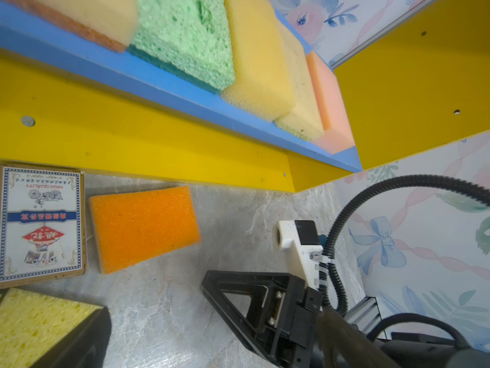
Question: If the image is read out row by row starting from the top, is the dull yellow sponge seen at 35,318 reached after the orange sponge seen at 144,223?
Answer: yes

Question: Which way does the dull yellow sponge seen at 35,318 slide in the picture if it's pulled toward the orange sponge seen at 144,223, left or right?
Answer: right

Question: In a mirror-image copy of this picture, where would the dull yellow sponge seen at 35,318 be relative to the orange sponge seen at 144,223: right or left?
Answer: right

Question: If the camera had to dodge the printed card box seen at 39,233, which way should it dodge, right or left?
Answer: right

